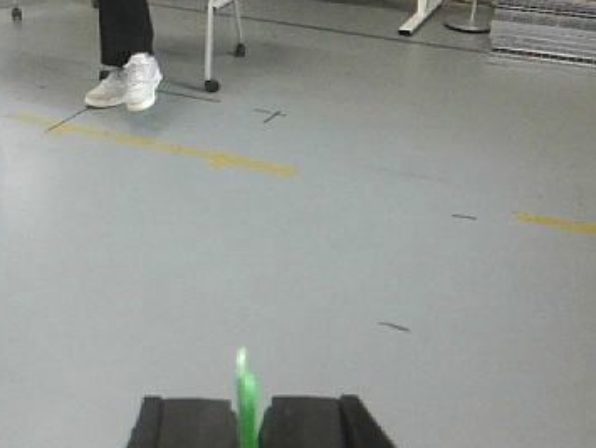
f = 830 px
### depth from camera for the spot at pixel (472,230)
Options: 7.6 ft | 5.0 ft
7.6 ft

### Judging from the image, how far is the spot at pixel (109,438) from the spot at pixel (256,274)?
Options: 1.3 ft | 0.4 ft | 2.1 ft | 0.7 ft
2.1 ft

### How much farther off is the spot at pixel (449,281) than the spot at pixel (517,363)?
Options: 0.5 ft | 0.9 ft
0.9 ft

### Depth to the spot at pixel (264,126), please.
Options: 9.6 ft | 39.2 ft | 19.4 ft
9.6 ft

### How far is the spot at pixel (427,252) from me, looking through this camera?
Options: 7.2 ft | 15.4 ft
7.2 ft

